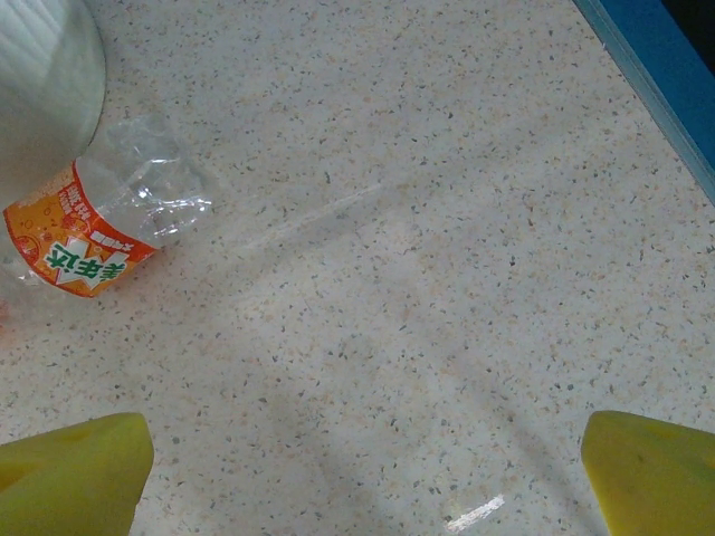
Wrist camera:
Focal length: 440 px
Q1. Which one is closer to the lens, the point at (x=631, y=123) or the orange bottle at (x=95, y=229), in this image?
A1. the orange bottle at (x=95, y=229)

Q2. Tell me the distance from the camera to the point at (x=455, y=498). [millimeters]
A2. 229 mm

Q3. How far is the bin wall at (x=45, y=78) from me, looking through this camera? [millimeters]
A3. 214 mm

